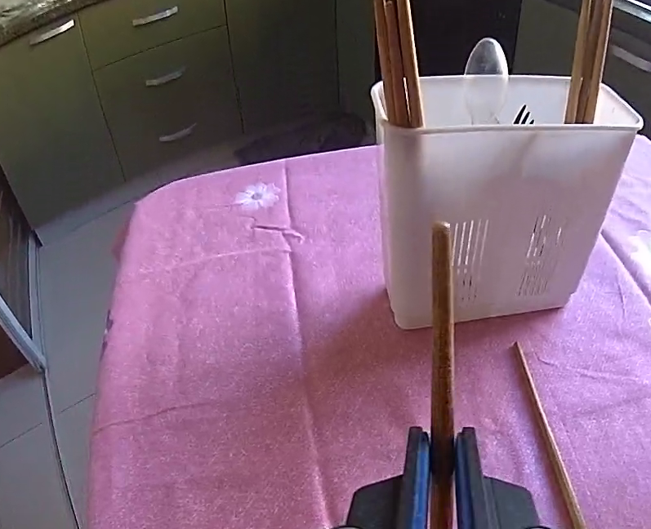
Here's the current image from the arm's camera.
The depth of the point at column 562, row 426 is 0.270 m.
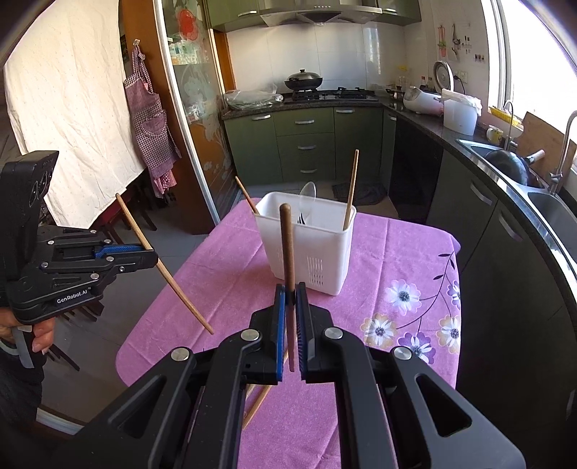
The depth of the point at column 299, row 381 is 0.276 m.
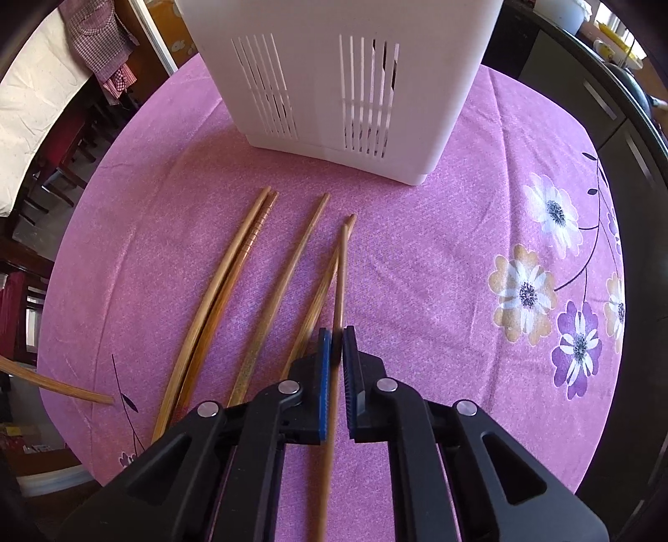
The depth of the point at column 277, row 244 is 0.148 m.
